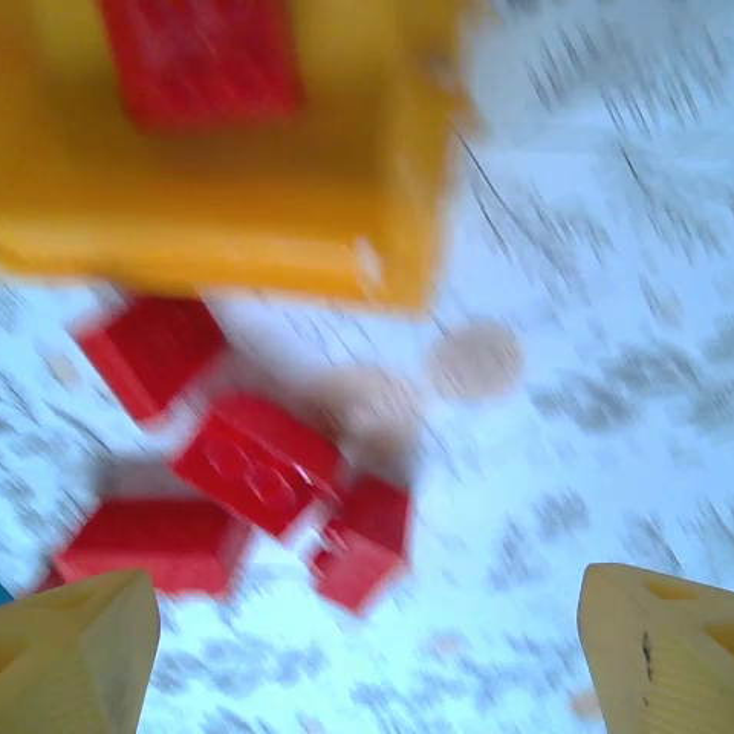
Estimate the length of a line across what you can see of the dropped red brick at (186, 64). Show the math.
Physical span ≈ 4.2 cm
Edge pixels: (116, 64), (297, 64)
Span in the image = 297 − 116 = 181 px
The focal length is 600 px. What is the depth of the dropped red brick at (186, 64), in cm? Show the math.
Depth = focal length × physical span / span in the image = 600 × 4.2 / 181 = 13.9 cm
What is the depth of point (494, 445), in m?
0.197
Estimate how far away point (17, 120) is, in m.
0.146
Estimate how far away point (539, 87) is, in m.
0.148
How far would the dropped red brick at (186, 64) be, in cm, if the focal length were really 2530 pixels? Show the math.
Depth = focal length × physical span / span in the image = 2530 × 4.2 / 181 = 58.7 cm
